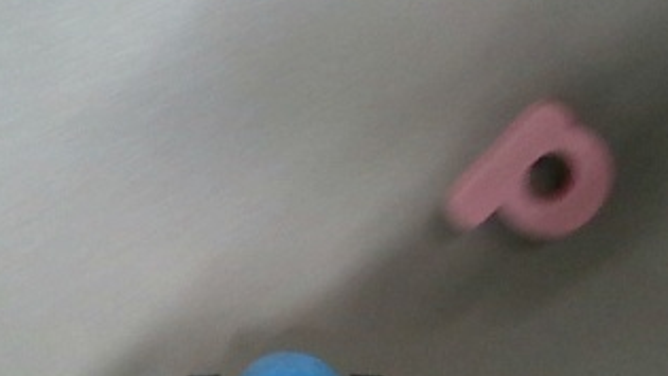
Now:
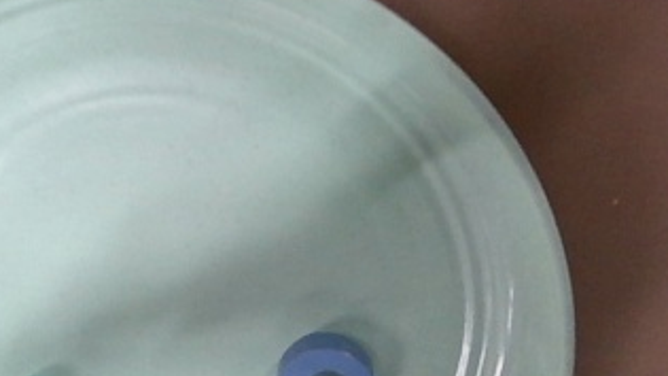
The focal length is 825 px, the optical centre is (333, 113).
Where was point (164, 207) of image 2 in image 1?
out of view
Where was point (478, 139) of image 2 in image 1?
out of view
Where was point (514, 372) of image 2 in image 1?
out of view
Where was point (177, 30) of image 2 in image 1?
out of view
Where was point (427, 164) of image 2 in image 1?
out of view
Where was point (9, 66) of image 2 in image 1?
out of view
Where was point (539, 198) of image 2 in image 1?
out of view
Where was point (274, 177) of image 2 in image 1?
out of view
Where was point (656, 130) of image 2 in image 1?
out of view
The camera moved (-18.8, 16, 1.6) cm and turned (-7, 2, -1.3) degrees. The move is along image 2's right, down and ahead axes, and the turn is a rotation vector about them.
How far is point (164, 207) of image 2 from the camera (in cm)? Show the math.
Match in image 1: out of view, so can't triangulate
Depth ≈ 19.8 cm
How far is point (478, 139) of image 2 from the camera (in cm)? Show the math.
Match in image 1: out of view, so can't triangulate
Depth ≈ 17.8 cm
